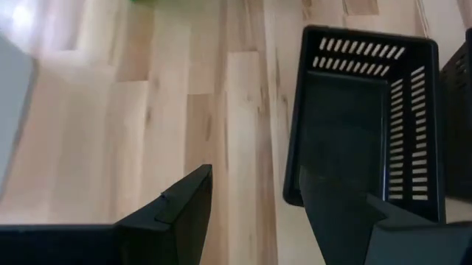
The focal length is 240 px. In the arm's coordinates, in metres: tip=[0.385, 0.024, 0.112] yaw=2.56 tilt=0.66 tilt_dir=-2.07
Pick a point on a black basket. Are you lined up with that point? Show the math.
Black basket: pixel (456, 76)
Spot straight below the gripper: (257, 193)
Offset right in the picture ≈ 0.184 m
Offset up in the picture ≈ 0.099 m
Picture right, in the arm's axes = (cos(yaw), sin(yaw)) = (cos(2.56), sin(2.56)) = (-0.836, 0.549)
Picture up, in the arm's axes = (-sin(yaw), cos(yaw)) = (-0.549, -0.836)
Move = offset right * picture right + offset up * picture up = 0.184 * (-0.836, 0.549) + 0.099 * (-0.549, -0.836) = (-0.208, 0.018) m
Target = tip + move = (0.385, 0.024) + (-0.208, 0.018) = (0.177, 0.042) m
Length of the move = sqrt((-0.208)^2 + 0.018^2) = 0.209 m
Lined up (within 0.02 m)? 0.209 >= 0.02, so no
